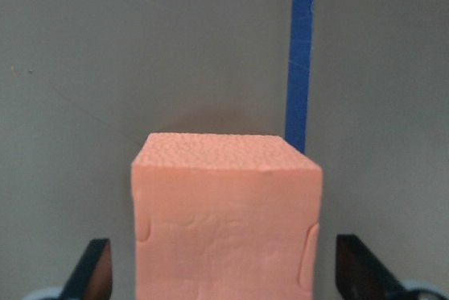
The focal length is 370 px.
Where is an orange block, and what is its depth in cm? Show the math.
Location: (228, 222)
Edges: (134, 218), (318, 218)
Span in the image = 318 - 134 = 184 px
True span ≈ 6.2 cm
Depth = focal length × true span / span in the image = 370 × 6.2 / 184 = 12.5 cm
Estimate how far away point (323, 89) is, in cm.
17.7
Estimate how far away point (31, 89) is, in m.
0.18
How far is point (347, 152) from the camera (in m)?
0.18
